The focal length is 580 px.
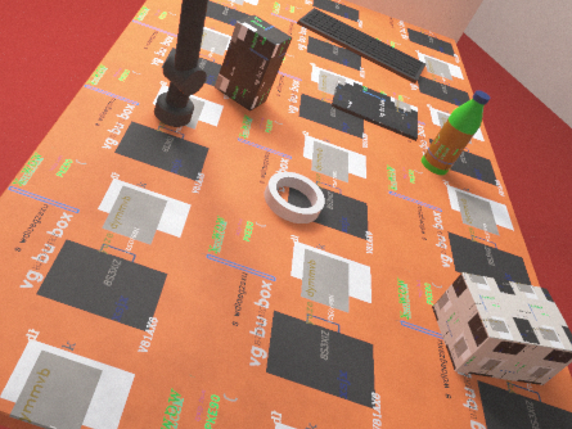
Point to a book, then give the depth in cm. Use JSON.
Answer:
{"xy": [375, 108], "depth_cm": 135.7}

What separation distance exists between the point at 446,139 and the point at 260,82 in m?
0.40

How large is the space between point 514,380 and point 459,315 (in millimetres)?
127

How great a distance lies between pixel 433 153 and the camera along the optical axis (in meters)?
1.24

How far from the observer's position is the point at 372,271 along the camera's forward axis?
97.8 cm

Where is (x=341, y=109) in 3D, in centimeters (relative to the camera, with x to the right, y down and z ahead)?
(12.3, -23.7, 131.2)

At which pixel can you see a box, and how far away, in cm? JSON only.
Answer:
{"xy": [504, 330], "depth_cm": 85.6}

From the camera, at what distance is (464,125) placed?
1.18m

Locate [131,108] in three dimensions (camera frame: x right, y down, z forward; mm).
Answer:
(-289, -198, 1048)

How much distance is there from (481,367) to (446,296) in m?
0.11

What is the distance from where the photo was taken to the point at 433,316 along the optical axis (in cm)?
95.9

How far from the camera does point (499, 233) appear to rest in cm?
118.9

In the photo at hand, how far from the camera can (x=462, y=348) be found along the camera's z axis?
88.7cm

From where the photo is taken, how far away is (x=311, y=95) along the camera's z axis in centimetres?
131.6

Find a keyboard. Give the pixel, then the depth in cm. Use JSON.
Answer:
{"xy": [363, 45], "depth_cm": 157.0}

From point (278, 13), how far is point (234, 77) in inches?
20.10

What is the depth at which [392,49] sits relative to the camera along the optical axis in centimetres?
162.0
